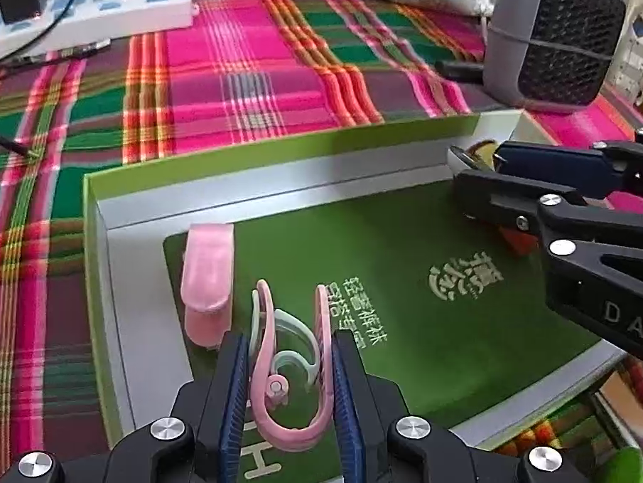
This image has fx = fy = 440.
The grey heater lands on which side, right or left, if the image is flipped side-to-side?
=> left
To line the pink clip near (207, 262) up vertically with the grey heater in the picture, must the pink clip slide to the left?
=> no
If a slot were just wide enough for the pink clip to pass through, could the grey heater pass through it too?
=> no
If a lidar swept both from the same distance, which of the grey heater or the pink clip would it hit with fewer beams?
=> the pink clip
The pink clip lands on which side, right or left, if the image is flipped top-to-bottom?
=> left
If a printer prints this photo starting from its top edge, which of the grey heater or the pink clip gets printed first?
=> the grey heater
